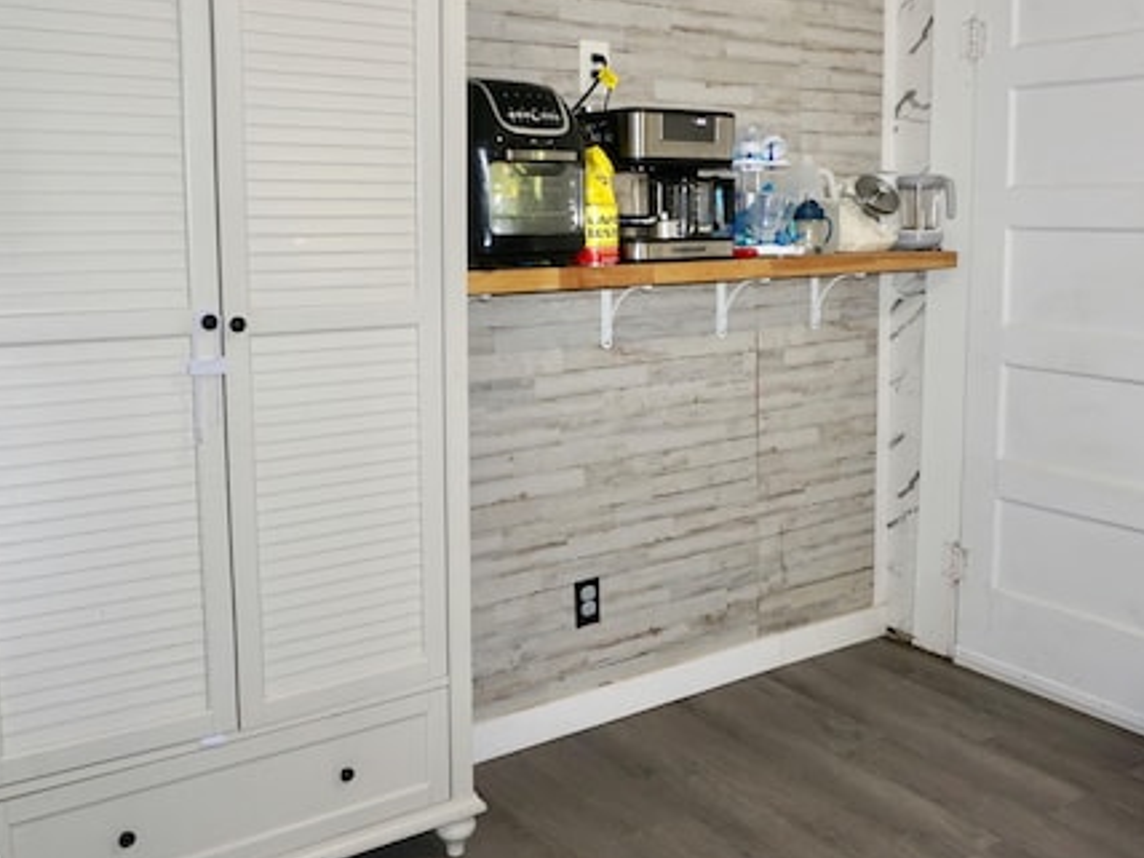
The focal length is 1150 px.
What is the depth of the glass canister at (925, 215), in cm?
333.8
